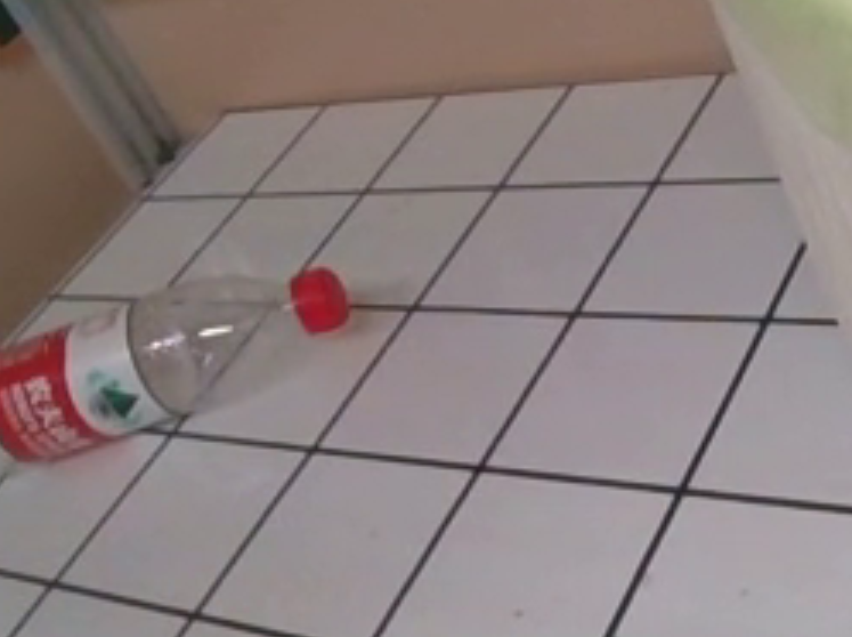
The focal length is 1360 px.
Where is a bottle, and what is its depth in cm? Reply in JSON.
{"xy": [121, 371], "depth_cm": 66.8}
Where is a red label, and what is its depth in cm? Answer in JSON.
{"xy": [29, 412], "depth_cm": 67.9}
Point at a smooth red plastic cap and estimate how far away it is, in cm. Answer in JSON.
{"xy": [319, 292], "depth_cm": 66.8}
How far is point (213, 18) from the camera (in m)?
0.912
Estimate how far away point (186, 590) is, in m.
0.608
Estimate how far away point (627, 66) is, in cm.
79.1
